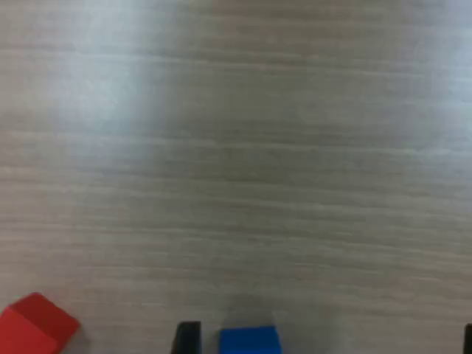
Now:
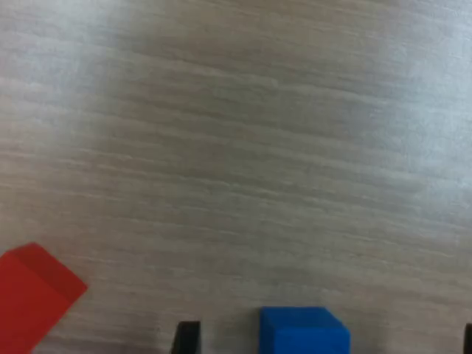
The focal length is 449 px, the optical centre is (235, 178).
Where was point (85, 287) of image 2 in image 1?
[78, 324]
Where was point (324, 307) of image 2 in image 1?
[272, 326]
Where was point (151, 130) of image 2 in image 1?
[116, 193]
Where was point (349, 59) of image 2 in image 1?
[274, 115]
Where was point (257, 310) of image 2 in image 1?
[218, 332]
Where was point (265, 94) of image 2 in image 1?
[206, 153]
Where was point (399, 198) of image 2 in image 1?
[330, 227]
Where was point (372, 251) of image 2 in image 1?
[311, 275]
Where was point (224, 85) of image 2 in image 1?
[171, 150]
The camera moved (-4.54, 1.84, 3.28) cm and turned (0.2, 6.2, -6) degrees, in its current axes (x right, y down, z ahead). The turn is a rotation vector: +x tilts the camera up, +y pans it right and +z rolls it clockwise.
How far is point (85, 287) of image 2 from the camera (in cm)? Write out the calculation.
In image 1: (78, 324)
Lens distortion: small
Corrected for the turn = (78, 324) rotated by (-0.2, -6.2, 6) degrees = (5, 312)
Disparity in x = 5 - 85 = -80 px
Pixels from centre = 5 - 235 = -230 px
Depth = (focal length × move right - pixels from centre × move ahead) / disparity = (449 × (-4.54) - (-230) × 3.28) / (-80) = (-2038.46 - (-754.4)) / (-80) = -1284.06 / (-80) = 16.1 cm
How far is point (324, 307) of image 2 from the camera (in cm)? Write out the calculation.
In image 1: (272, 326)
Lens distortion: small
Corrected for the turn = (272, 326) rotated by (-0.2, -6.2, 6) degrees = (208, 328)
Disparity in x = 208 - 324 = -116 px
Pixels from centre = 208 - 235 = -27 px
Depth = (focal length × move right - pixels from centre × move ahead) / disparity = (449 × (-4.54) - (-27) × 3.28) / (-116) = (-2038.46 - (-88.56)) / (-116) = -1949.9 / (-116) = 16.8 cm
